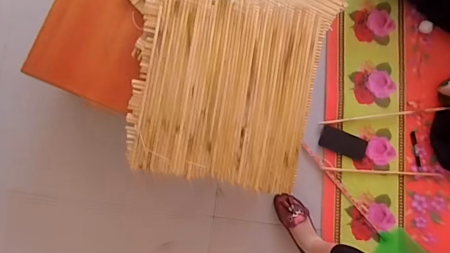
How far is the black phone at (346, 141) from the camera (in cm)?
125.9
